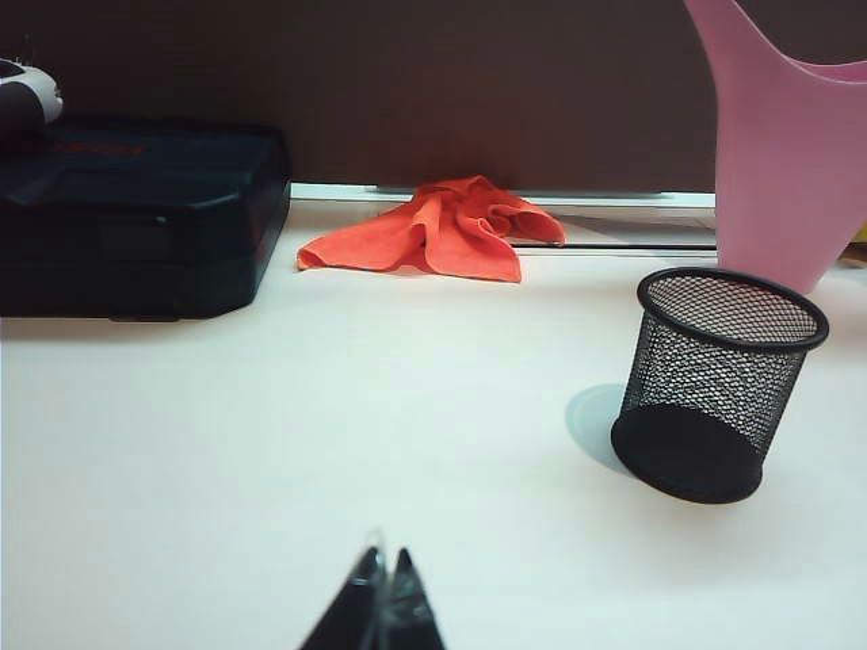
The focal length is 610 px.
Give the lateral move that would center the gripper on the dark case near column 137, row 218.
Maybe 20.2 centimetres left.
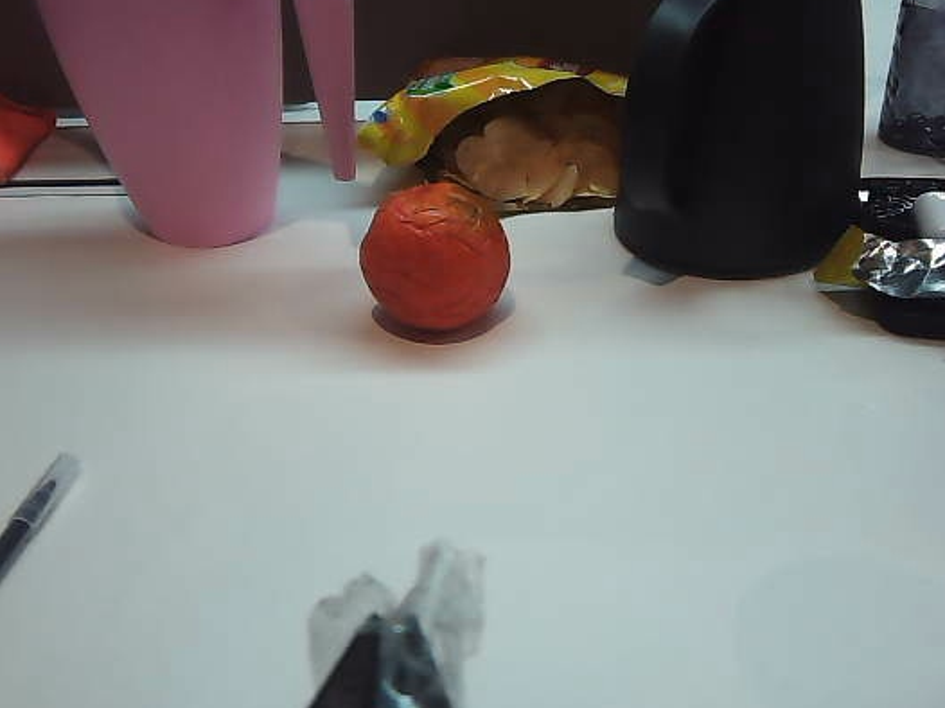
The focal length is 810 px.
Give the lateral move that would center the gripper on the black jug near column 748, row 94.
Maybe 13.7 centimetres right.
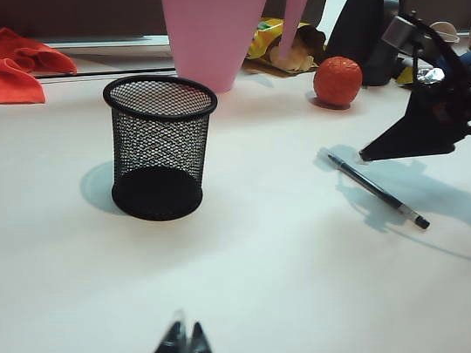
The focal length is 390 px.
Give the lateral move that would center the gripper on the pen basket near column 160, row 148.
Maybe 4.2 centimetres left.
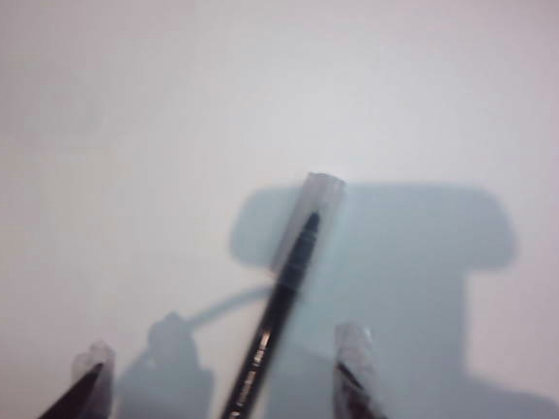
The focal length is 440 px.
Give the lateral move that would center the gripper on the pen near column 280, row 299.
Maybe 1.4 centimetres right.
